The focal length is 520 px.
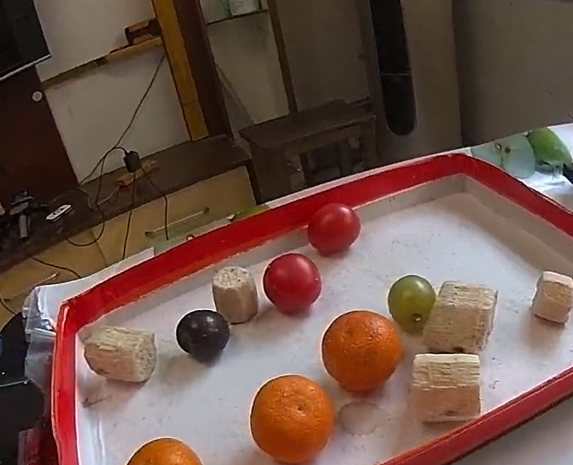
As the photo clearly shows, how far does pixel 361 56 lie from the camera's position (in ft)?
6.879

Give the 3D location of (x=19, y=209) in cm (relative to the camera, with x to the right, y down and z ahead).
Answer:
(-97.8, -14.4, 175.1)

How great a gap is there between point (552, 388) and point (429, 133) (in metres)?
1.964

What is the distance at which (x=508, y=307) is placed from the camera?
0.256 metres

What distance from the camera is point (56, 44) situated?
5.961 feet

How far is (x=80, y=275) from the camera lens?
173.3 centimetres

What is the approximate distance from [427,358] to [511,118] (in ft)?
6.483

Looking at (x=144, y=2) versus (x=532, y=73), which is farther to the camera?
(x=144, y=2)

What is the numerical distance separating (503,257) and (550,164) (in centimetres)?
15.8

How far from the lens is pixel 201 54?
1.959m

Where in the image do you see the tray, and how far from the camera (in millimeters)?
(496, 423), 175 millimeters

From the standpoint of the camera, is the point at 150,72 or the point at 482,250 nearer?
the point at 482,250

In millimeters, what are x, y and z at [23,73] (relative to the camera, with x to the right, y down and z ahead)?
(-1007, -681, 1779)

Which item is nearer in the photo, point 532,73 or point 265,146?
point 265,146

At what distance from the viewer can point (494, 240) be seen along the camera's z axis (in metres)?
0.313

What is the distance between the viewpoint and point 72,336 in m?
0.300

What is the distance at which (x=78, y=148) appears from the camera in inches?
79.78

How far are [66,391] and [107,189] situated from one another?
1782 mm
